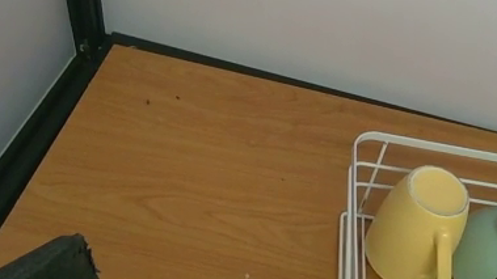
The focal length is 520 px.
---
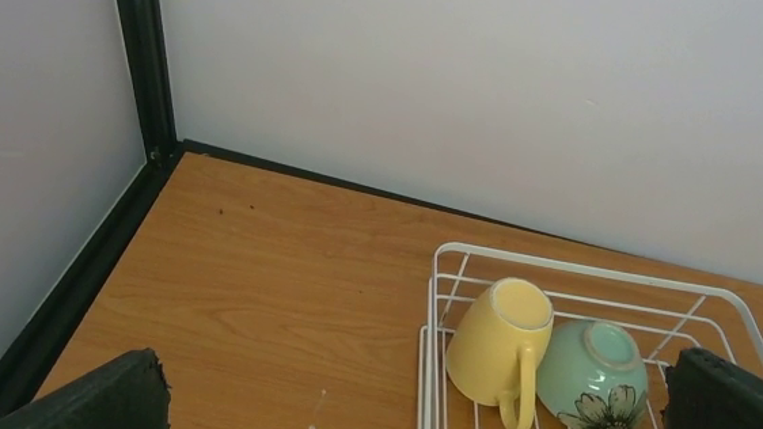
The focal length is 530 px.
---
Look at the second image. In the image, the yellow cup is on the right.
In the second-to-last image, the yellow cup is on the right.
